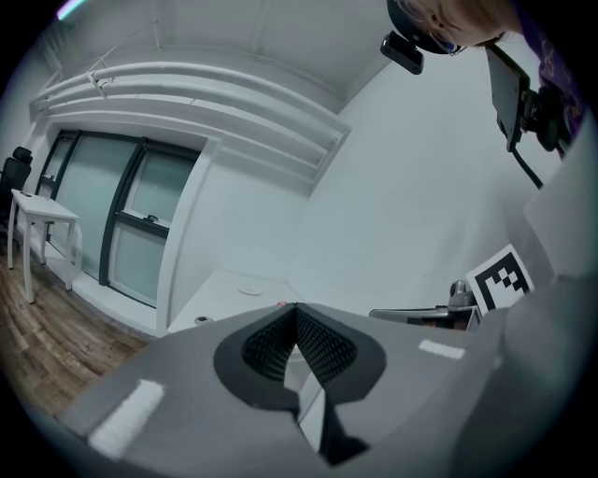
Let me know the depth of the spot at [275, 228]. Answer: 118.6 cm
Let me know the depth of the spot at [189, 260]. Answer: 93.6 cm
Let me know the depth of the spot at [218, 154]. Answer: 101.9 cm
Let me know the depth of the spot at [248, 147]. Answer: 111.2 cm
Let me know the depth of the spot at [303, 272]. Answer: 99.7 cm
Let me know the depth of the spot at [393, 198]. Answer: 48.1 cm
